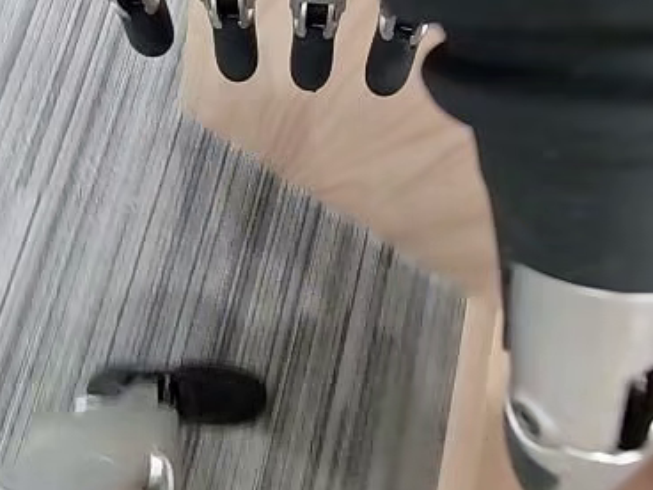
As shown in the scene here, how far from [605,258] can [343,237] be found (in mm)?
615

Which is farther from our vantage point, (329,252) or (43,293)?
(329,252)

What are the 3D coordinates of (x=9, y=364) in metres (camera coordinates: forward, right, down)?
(0.556, -0.328, 0.124)

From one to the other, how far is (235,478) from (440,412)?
25.7 cm

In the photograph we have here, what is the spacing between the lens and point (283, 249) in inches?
25.90

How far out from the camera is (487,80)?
6.3 cm

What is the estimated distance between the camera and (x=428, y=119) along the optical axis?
36.9 centimetres

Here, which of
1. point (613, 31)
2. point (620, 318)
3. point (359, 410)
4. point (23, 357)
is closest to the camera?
point (613, 31)

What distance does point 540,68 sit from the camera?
5.9cm

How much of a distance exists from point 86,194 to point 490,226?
1.381ft

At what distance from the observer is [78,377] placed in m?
0.58

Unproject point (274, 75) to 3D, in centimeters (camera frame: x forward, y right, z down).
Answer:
(41.7, -4.0, -13.0)

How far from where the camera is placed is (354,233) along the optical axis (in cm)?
68.7

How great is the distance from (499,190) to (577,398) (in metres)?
0.04

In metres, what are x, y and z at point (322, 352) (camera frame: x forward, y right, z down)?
(0.663, -0.007, 0.125)

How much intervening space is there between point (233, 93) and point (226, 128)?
93 millimetres

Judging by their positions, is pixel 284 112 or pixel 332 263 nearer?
pixel 284 112

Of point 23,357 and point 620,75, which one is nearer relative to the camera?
point 620,75

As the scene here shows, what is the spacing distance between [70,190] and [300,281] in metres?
0.28

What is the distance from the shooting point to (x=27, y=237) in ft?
1.88

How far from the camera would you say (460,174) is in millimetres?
422

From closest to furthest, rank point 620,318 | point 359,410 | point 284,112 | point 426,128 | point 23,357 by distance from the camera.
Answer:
point 620,318
point 426,128
point 284,112
point 23,357
point 359,410

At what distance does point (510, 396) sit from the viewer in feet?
0.32
